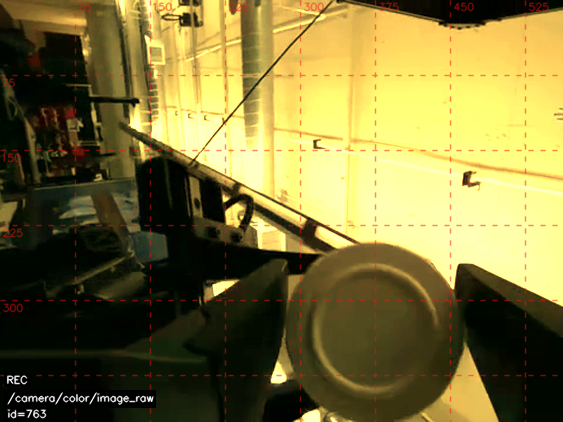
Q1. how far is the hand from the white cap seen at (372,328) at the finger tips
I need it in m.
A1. 0.020 metres

